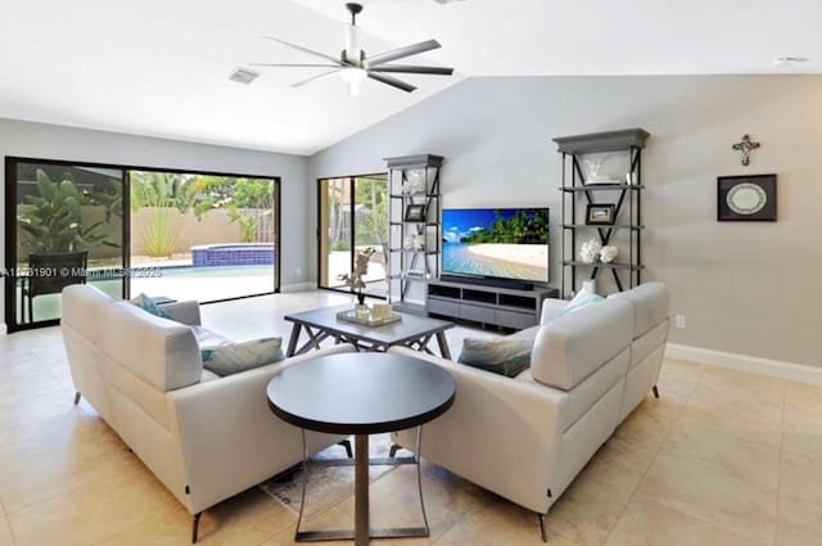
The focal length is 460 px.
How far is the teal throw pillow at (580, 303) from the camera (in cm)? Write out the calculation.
Edges: (562, 312), (603, 297)
True size ≈ 29.3 cm
Apparent size = √((603 − 562)² + (312 − 297)²) = 44 px
Distance = focal length × true size / apparent size = 460 × 29.3 / 44 = 306.3 cm
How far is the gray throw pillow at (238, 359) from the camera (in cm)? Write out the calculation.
Edges: (203, 366), (282, 347)
True size ≈ 37.7 cm
Apparent size = √((282 − 203)² + (366 − 347)²) = 81 px
Distance = focal length × true size / apparent size = 460 × 37.7 / 81 = 214.1 cm
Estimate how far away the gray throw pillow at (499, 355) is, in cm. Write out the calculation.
Edges: (459, 351), (530, 361)
True size ≈ 33.4 cm
Apparent size = √((530 − 459)² + (361 − 351)²) = 72 px
Distance = focal length × true size / apparent size = 460 × 33.4 / 72 = 213.4 cm
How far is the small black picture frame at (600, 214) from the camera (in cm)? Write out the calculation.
Edges: (585, 214), (616, 214)
True size ≈ 30.6 cm
Apparent size = 616 − 585 = 31 px
Distance = focal length × true size / apparent size = 460 × 30.6 / 31 = 454.1 cm
